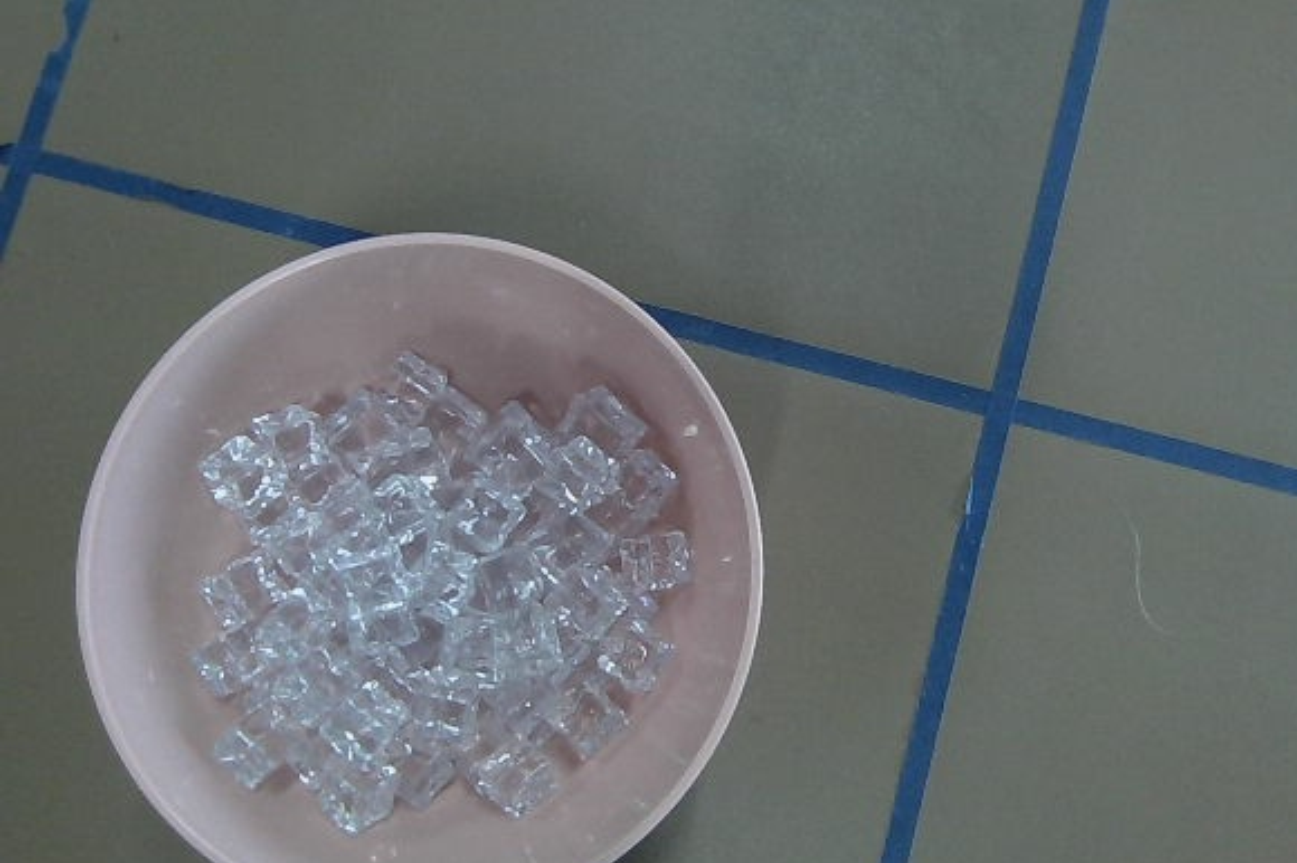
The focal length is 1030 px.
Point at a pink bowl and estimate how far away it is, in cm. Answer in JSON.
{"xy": [524, 325], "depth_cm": 35.7}
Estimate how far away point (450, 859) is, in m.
0.325
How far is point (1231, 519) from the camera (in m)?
0.400
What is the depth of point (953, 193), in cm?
41.4
